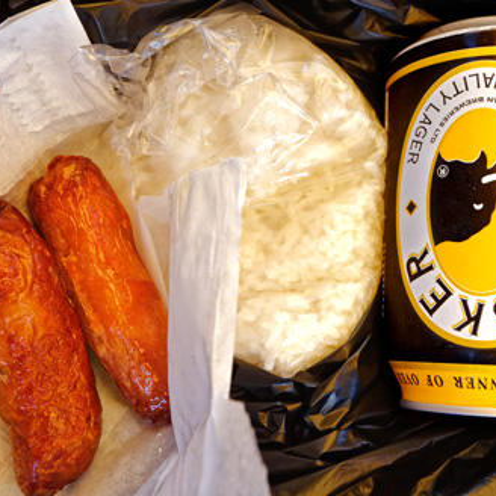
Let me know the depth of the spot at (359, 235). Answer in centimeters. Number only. 33.1
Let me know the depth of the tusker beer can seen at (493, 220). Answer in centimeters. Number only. 29.4
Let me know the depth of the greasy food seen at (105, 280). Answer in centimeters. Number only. 31.0
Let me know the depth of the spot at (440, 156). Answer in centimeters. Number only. 30.4
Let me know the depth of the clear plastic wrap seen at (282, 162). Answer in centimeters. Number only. 32.6
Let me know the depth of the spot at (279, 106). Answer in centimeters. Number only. 32.2
